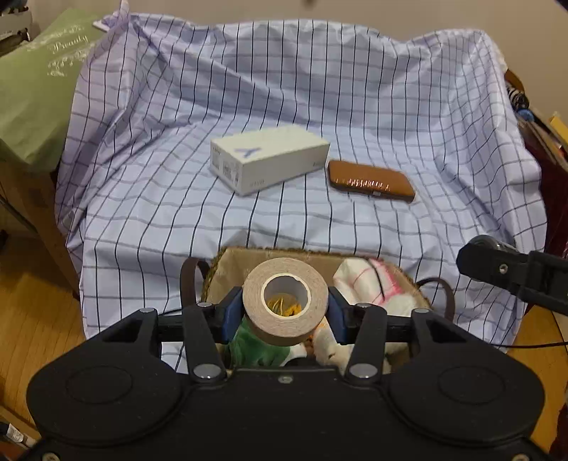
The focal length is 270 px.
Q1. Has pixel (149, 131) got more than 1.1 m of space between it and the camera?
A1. no

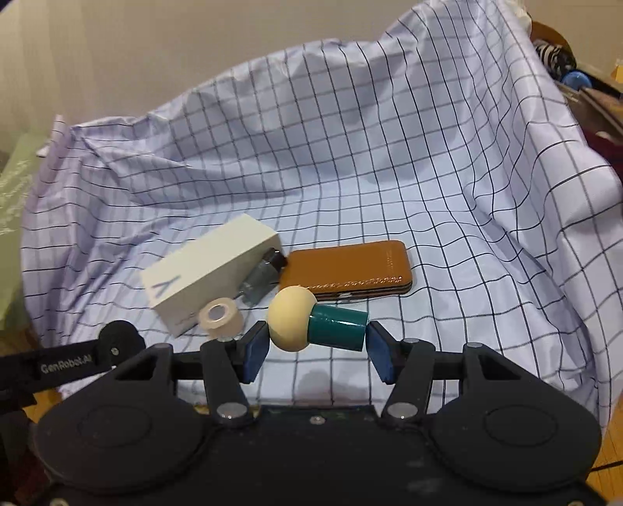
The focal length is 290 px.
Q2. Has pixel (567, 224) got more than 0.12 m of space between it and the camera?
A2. yes

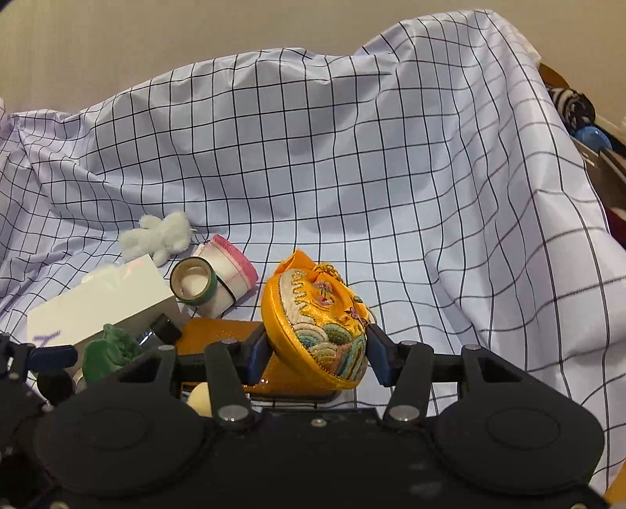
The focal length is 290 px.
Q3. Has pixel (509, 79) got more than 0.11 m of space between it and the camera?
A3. yes

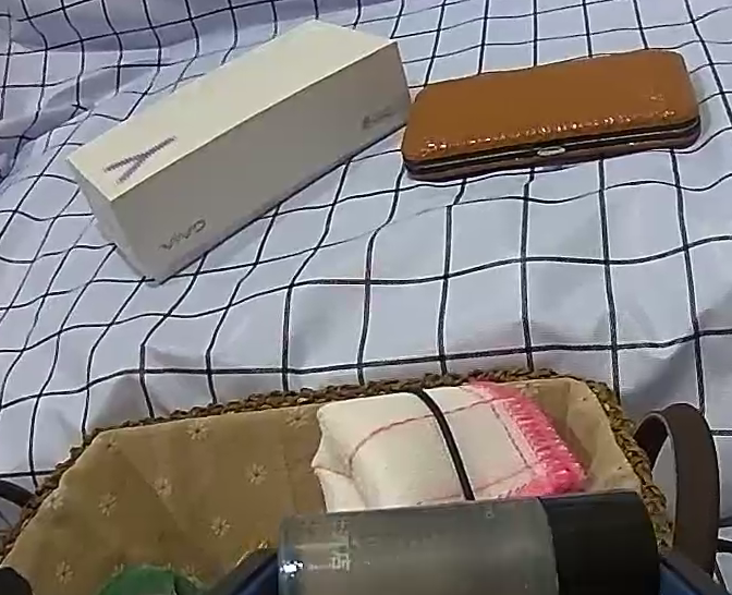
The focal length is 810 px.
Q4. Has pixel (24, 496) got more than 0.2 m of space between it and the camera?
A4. yes

